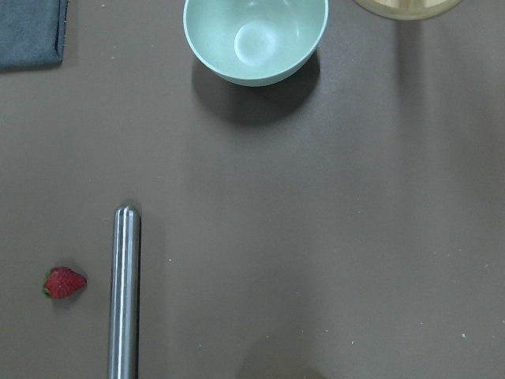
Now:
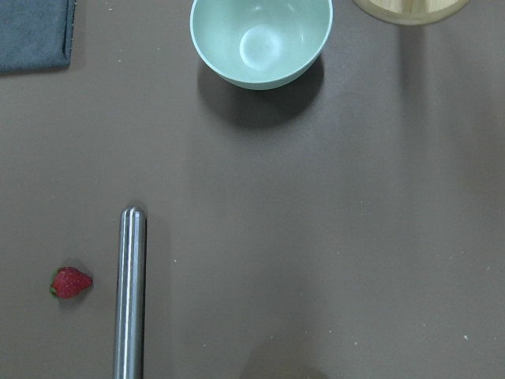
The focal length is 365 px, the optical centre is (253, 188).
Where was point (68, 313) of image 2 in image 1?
[61, 313]
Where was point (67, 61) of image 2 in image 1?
[59, 59]
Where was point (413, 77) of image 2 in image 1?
[410, 73]
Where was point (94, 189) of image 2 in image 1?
[87, 188]
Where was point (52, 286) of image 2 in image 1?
[45, 286]
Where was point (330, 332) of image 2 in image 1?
[326, 332]
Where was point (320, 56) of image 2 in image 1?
[316, 52]
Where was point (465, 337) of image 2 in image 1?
[464, 336]
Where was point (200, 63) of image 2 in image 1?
[194, 59]
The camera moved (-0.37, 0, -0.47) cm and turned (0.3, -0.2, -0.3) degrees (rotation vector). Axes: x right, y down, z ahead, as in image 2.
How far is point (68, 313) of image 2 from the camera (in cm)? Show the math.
Match in image 1: (61, 313)
Lens distortion: small
With the camera's turn undone = (61, 313) rotated by (-0.3, 0.2, 0.3) degrees = (62, 314)
Parallax in x = 62 - 68 = -6 px, too small to triangulate
Depth by eye ~ 37.2 cm
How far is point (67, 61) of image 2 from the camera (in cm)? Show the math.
Match in image 1: (59, 59)
Lens distortion: small
With the camera's turn undone = (59, 59) rotated by (-0.3, 0.2, 0.3) degrees = (62, 60)
Parallax in x = 62 - 67 = -5 px, too small to triangulate
Depth by eye ~ 41.6 cm
